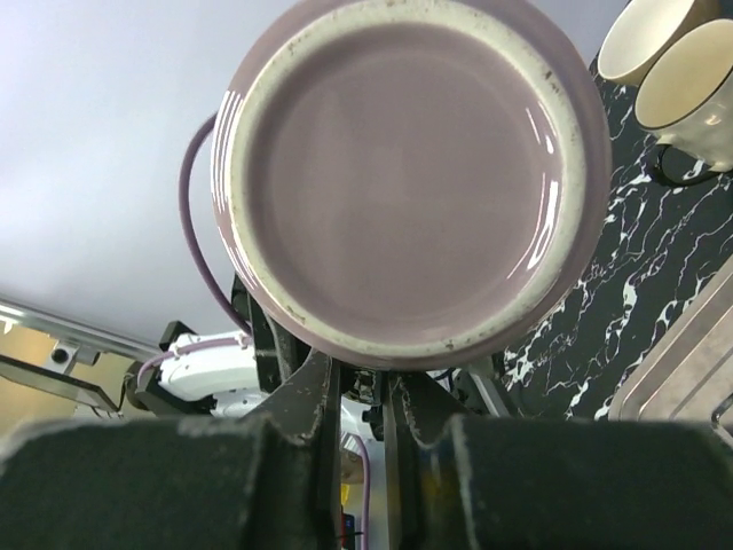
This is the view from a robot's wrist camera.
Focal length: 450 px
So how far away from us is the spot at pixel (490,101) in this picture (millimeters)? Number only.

84

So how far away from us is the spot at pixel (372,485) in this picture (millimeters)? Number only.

783

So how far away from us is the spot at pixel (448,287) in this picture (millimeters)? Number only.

94

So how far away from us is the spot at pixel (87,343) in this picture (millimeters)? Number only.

778

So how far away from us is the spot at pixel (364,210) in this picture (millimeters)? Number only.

91

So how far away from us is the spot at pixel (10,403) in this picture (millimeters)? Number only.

909

